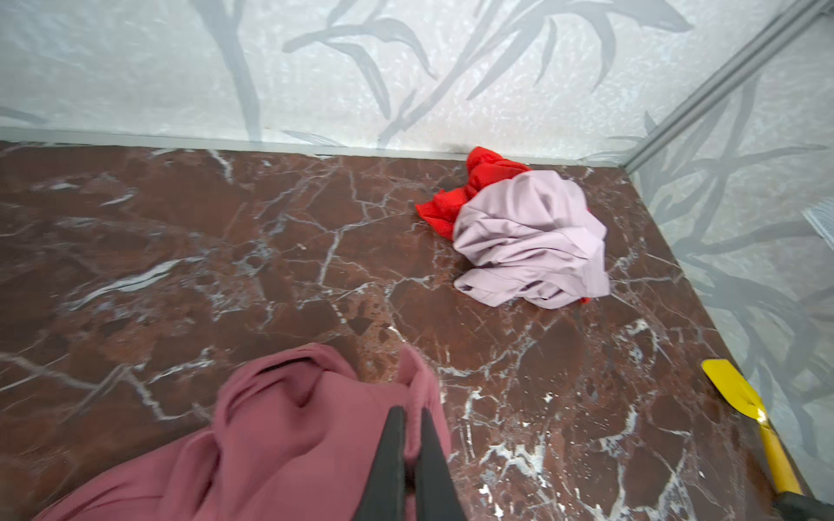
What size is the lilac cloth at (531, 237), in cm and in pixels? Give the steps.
True size ~ 17.6 cm
Opposite edges: (530, 171), (532, 302)
Size in the image = sqrt((532 - 530)**2 + (302 - 171)**2) = 131 px
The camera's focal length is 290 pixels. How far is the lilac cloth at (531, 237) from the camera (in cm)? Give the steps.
Depth = focal length * true size / size in the image = 290 * 17.6 / 131 = 39.0 cm
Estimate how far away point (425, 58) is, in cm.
42.0
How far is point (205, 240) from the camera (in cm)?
36.8
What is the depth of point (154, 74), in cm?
36.5
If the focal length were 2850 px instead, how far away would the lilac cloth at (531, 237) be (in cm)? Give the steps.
Depth = focal length * true size / size in the image = 2850 * 17.6 / 131 = 382.9 cm
